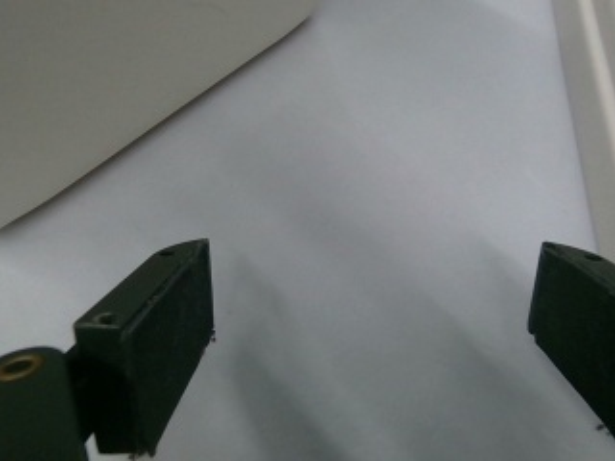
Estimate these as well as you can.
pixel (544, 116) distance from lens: 15.3 centimetres
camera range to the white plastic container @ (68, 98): 11.3 centimetres
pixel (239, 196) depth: 14.0 centimetres
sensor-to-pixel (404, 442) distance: 10.6 centimetres
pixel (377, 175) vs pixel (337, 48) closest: pixel (377, 175)
